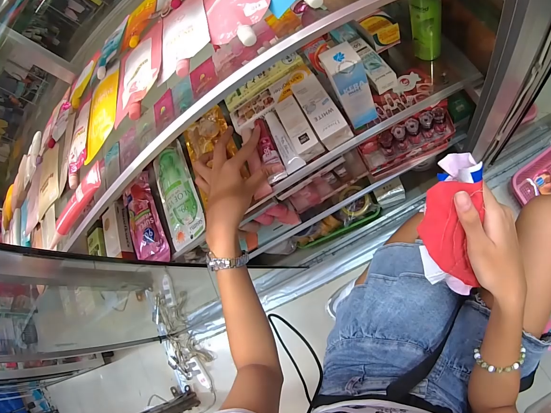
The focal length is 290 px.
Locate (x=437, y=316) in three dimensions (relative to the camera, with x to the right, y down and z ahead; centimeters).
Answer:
(21.9, 15.5, 33.7)

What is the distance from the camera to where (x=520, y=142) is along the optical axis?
1.942 ft

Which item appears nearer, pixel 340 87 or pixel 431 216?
pixel 431 216

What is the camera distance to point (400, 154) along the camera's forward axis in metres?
0.443

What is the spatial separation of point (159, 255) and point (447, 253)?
1.457 ft

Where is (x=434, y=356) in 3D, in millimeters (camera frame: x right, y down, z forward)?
(194, 192, 292)

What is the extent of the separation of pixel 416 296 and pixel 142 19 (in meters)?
0.554

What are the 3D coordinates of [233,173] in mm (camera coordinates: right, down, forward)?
(-53, -41, 358)

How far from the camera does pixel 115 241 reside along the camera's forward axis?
511mm

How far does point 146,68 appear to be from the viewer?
0.848 feet

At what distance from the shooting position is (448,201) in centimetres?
22.1

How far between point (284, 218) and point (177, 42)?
0.416 m

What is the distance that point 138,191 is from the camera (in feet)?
1.667

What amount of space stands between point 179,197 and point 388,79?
36.0 centimetres

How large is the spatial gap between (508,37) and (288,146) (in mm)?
301

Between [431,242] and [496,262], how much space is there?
0.064 m

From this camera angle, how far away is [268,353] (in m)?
0.361

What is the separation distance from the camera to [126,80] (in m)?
0.280

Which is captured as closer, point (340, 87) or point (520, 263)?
point (520, 263)

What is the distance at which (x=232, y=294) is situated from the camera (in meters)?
0.346
